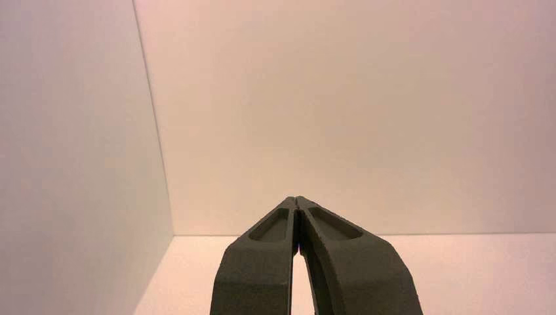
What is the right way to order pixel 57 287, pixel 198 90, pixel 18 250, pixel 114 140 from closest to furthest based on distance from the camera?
pixel 18 250, pixel 57 287, pixel 114 140, pixel 198 90

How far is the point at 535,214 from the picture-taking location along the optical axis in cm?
66.8

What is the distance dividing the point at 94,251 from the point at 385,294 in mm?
476

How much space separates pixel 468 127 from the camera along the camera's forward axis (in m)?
0.584

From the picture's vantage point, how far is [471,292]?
544 millimetres

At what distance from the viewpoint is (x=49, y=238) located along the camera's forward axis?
0.344 m

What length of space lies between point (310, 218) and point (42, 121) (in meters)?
0.372

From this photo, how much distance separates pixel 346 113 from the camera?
1.900 ft

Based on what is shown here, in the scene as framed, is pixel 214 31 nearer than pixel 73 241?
No

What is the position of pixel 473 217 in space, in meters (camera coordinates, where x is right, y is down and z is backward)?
(0.472, 0.141, -0.675)

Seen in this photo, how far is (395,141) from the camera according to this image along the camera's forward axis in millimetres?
600

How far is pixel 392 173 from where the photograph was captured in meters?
0.630

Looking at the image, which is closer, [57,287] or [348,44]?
[57,287]

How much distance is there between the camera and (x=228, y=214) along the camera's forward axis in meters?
0.688

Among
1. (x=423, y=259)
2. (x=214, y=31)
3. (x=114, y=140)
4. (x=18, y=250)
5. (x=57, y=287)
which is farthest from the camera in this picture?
(x=423, y=259)

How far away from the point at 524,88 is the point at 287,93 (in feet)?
1.525

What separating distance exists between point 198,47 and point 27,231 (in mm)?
392

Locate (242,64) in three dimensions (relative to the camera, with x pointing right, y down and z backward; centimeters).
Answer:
(-6.7, -18.2, -54.9)

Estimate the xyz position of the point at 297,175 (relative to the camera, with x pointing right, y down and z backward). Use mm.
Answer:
(46, 38, -638)

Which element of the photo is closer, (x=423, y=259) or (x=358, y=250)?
(x=358, y=250)

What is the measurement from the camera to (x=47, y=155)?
0.340 m

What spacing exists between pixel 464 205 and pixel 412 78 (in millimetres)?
340

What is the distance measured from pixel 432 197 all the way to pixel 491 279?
19.2cm
